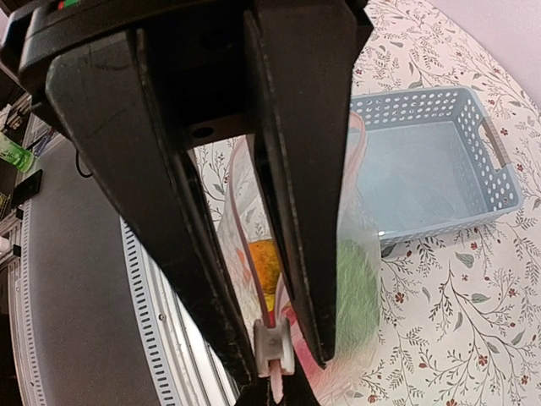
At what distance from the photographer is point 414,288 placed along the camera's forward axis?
0.347 metres

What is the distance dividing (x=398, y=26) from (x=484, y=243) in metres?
0.511

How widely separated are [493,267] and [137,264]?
1.858 ft

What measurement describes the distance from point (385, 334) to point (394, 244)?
0.123 metres

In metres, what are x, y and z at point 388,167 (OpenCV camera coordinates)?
(0.180, -0.052, 0.420)

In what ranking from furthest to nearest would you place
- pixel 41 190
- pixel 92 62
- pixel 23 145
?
pixel 23 145 > pixel 41 190 > pixel 92 62

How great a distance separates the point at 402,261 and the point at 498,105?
37.4 cm

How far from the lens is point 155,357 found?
0.383m

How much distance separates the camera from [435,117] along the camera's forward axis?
0.420m

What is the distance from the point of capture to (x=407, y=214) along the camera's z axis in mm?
386

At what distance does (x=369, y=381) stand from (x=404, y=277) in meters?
0.150

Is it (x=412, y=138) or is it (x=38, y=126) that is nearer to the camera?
(x=412, y=138)

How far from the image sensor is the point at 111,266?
46.3 cm

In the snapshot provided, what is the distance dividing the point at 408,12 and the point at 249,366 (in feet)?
2.607

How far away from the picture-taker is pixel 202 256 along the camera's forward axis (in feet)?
0.196

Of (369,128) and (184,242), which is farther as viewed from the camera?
(369,128)

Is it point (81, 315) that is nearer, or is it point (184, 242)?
point (184, 242)

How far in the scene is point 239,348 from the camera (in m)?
0.070

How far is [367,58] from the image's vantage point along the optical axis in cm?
51.9

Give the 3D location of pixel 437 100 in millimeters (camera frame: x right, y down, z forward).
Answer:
(258, -158, 381)

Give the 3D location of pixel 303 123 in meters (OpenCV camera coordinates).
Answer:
(0.006, -0.014, 0.051)

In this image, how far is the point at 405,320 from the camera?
1.095 feet

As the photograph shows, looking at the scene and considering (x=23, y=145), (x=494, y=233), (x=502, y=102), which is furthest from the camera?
(x=23, y=145)
